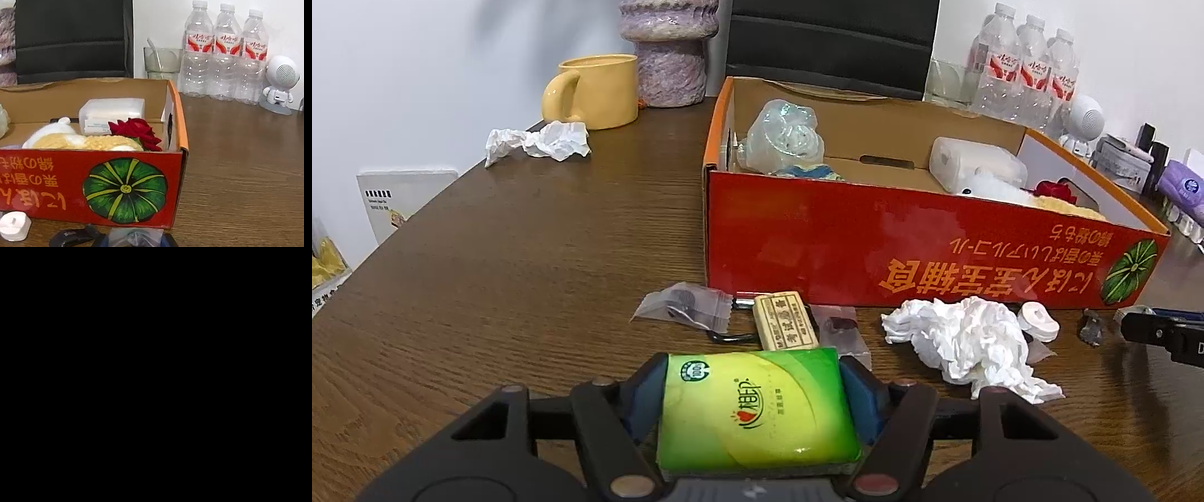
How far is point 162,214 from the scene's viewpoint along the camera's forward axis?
169 mm

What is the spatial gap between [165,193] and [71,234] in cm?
7.6

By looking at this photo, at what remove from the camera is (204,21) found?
49.9 centimetres

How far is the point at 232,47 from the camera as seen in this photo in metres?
0.498

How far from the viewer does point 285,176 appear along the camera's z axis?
0.264 meters

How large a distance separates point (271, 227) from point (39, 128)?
34.9cm

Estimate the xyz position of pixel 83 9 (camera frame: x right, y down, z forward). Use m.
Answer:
(-0.131, -0.238, 0.445)

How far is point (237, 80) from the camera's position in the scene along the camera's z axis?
538 mm

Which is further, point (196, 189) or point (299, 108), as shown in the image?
point (299, 108)

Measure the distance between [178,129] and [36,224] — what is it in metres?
0.139

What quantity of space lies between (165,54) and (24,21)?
0.323 metres

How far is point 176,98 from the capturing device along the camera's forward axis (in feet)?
0.857

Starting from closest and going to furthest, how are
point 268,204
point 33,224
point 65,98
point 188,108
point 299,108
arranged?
point 33,224
point 268,204
point 65,98
point 188,108
point 299,108

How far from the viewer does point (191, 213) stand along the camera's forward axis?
19.9 centimetres

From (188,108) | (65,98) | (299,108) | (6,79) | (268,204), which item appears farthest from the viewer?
(299,108)

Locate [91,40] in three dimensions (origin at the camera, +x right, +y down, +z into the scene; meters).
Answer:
(-0.116, -0.171, 0.466)

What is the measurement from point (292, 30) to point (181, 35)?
280mm

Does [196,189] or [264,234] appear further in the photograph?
[196,189]

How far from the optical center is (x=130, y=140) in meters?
0.205

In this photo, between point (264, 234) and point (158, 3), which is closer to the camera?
point (264, 234)

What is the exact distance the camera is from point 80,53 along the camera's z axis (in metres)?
0.477

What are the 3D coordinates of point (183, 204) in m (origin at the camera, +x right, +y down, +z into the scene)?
(0.029, 0.072, 0.210)

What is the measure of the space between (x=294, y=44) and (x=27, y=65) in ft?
2.064
